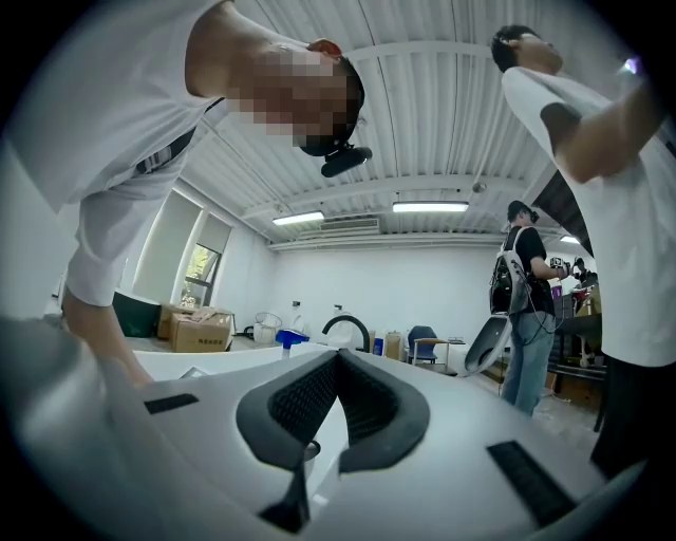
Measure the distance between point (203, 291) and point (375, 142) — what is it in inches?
169.31

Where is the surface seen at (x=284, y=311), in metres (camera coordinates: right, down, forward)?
(-1.411, 1.097, 3.991)

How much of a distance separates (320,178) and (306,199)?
0.474 metres

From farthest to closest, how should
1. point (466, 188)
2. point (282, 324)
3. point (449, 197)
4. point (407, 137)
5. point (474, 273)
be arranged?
1. point (282, 324)
2. point (474, 273)
3. point (449, 197)
4. point (466, 188)
5. point (407, 137)

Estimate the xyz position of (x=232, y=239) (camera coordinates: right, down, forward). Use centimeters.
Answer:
(-256.5, -72.9, 343.7)

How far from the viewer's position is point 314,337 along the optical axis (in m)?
3.506

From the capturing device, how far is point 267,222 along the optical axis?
12.208ft

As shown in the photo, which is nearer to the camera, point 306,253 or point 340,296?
point 340,296

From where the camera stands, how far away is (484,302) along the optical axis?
255.1 centimetres

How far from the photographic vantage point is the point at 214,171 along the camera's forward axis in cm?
218.1

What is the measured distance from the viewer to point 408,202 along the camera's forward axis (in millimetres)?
2252

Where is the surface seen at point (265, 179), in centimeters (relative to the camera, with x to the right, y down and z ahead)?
(-129.3, -160.1, 247.2)

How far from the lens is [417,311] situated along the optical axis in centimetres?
297.4

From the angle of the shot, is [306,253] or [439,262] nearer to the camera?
[439,262]

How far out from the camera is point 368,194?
8.772 feet

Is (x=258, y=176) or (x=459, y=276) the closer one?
(x=258, y=176)

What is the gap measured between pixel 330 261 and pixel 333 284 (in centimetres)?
60.1

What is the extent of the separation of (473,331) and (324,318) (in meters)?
3.178

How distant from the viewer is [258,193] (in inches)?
112.06

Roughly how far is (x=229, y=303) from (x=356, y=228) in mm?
3341

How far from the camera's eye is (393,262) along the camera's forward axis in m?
3.407

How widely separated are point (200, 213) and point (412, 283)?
4.781 meters

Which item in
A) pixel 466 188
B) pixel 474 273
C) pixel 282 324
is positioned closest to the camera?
pixel 466 188
